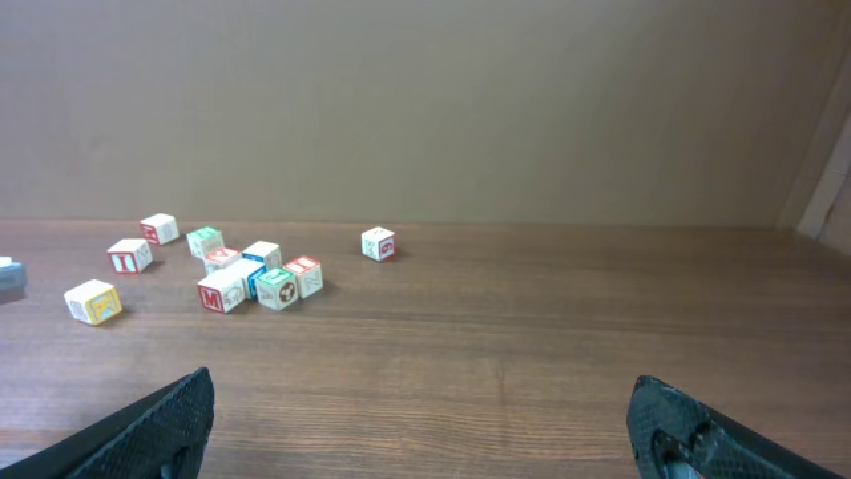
(1) The pale wooden cube near (93,300) is fixed in place; which horizontal direction should the green-sided wooden cube near (275,281) be shifted to reach it?
Solution: left
(2) With fingertips that can travel 90cm in a straight line, would the gripper fail to reach the red drawing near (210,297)? True or false?
Solution: false
(3) Does the gripper undershoot the green-sided wooden cube near (275,281) with its fingertips when it advances 16cm in its pointing direction? True or false?
Solution: true
